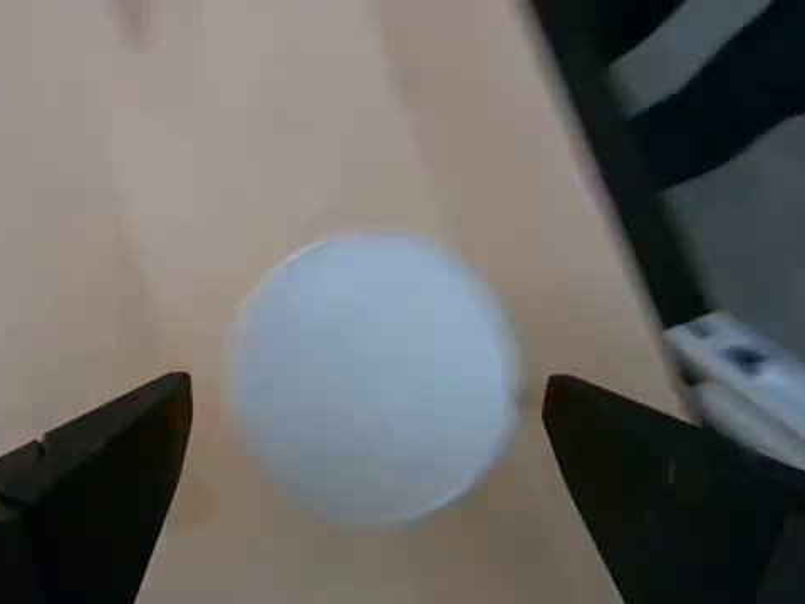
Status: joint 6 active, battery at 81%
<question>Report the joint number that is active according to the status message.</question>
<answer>Joint 6 is active.</answer>
<question>What depth does the camera see the round white cap at (374, 378) at?</question>
<answer>Around 3.4 in.</answer>
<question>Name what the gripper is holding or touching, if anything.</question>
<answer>Nothing, as far as can be seen</answer>
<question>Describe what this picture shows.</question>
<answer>A blurry close-up shows a round, pale white object on a light wooden surface, with two black gripper fingers on either side and a dark edge at the upper right.</answer>
<question>how far sideways is the round white cap at (374, 378) from the tool tip</question>
<answer>Left 0.1 in.</answer>
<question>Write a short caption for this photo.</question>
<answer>Round white object between gripper fingers</answer>
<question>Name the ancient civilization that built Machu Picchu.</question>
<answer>Machu Picchu was built by the Inca.</answer>
